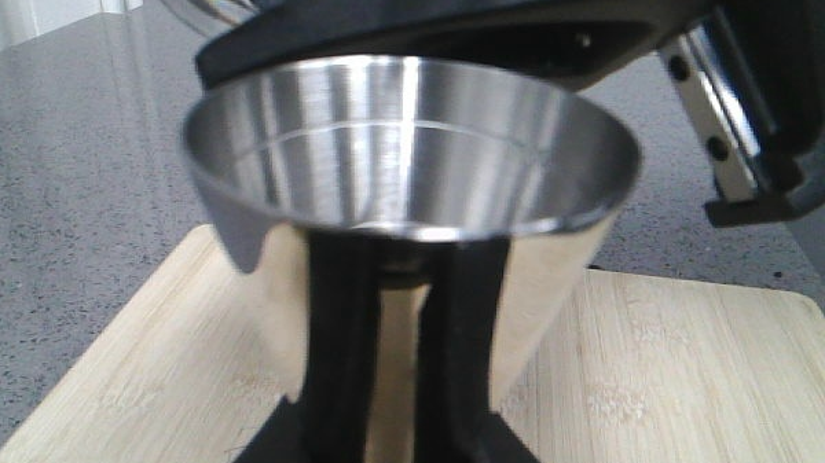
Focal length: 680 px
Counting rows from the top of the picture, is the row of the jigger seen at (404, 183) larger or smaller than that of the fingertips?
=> smaller
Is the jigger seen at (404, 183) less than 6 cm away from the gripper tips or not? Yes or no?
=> yes
